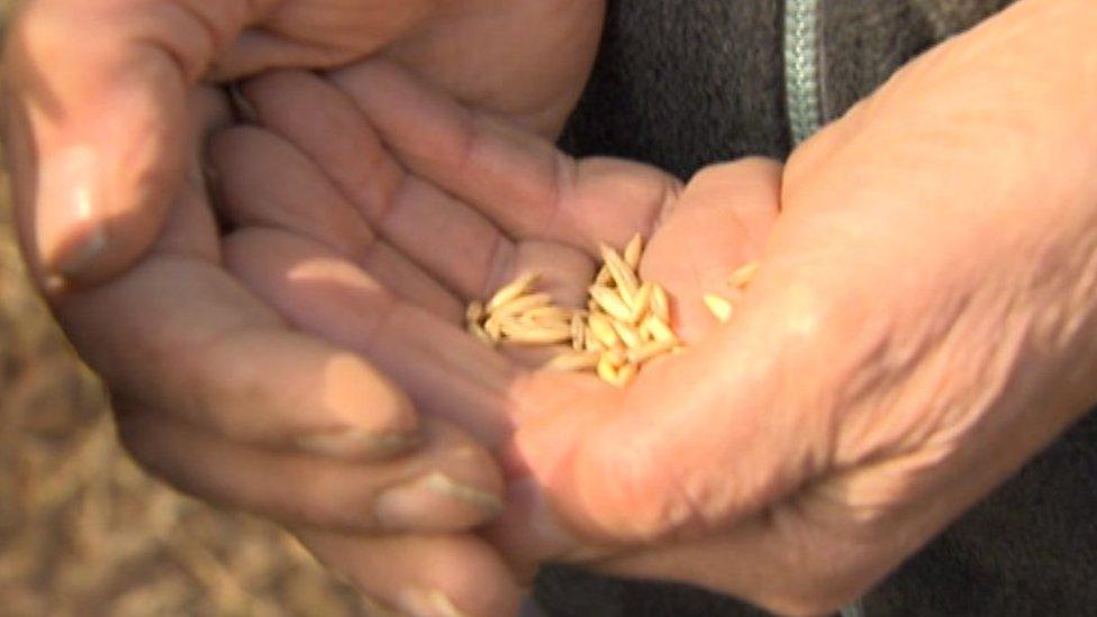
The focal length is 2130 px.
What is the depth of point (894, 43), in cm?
32.5
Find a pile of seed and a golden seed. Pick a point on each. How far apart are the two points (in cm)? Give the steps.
Pile of seed: pixel (598, 325), depth ≈ 32.3 cm
Golden seed: pixel (535, 335), depth ≈ 32.0 cm
Offset in the image plane ≈ 1.0 cm
Depth offset = 32.3 - 32.0 = 0.3 cm
Distance = √(offset in the image plane² + depth offset²) = √(1.0² + 0.3²) = 1.0 cm
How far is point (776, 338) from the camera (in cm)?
28.0
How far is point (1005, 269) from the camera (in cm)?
28.7
